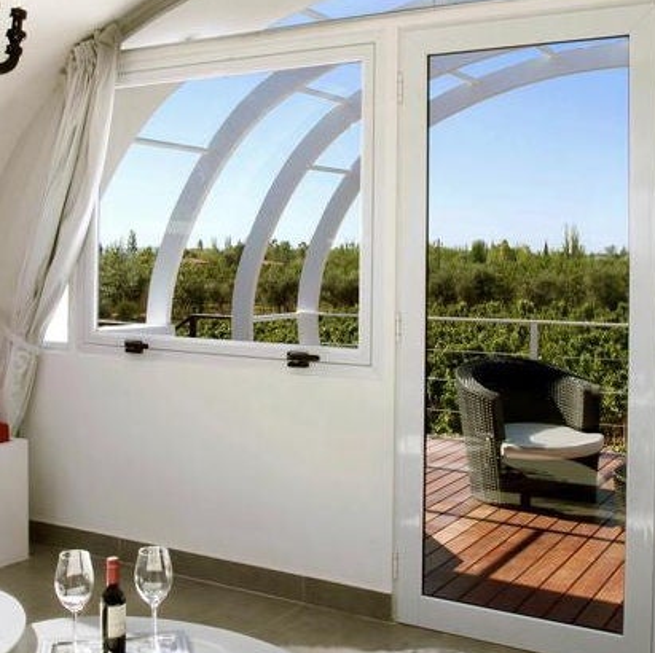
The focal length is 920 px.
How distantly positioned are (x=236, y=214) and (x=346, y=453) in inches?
47.5

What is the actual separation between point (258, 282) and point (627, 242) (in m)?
1.71

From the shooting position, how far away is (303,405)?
13.1 feet

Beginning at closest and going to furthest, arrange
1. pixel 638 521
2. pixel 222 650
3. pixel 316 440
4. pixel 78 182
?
pixel 222 650
pixel 638 521
pixel 316 440
pixel 78 182

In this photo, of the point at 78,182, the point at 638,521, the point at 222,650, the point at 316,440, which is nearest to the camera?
the point at 222,650

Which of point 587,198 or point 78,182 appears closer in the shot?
point 587,198

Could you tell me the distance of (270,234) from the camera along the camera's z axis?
414 centimetres

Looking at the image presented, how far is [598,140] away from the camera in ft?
10.6

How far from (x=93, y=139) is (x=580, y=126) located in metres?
2.45

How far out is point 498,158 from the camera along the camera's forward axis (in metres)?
3.45

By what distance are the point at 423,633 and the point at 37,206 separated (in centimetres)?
290

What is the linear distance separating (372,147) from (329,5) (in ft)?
2.25

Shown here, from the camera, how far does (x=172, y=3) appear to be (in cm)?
438

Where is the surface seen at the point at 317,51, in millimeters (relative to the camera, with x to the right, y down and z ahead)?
(-39, -1185, 3945)

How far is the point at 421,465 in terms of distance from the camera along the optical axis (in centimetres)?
369

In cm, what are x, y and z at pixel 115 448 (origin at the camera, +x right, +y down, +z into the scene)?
(-99, 57, 465)

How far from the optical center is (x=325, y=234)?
396 centimetres

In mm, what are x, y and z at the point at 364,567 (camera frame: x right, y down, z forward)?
(160, 977, 3855)

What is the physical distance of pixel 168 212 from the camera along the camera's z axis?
4557 millimetres

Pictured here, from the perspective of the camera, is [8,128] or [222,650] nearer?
[222,650]

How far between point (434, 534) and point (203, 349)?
140 centimetres

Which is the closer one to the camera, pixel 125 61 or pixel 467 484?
pixel 467 484

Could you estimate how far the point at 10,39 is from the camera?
9.06ft
